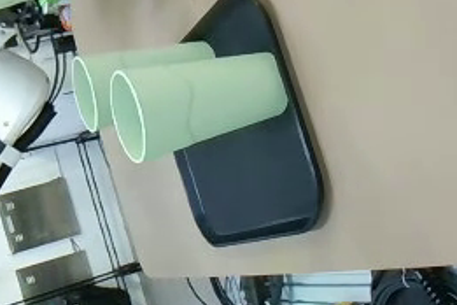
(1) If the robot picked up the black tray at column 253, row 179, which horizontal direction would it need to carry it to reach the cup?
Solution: Left
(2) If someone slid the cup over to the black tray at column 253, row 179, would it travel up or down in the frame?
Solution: Down
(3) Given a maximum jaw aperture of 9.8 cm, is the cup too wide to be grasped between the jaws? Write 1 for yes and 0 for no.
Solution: 0
